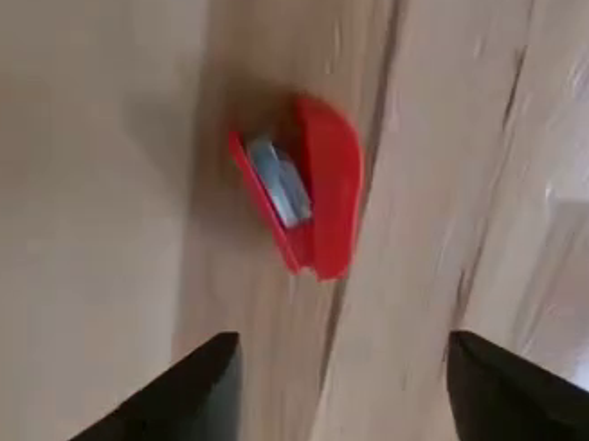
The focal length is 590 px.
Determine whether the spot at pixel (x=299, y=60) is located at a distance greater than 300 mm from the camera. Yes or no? no
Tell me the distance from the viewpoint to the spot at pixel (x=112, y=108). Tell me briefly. It's about 134 mm away.
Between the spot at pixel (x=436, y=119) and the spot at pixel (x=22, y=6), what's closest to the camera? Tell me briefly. That would be the spot at pixel (x=22, y=6).
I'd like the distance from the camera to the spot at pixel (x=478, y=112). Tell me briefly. I'd say 153 mm.
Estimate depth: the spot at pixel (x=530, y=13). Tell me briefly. 145 mm.
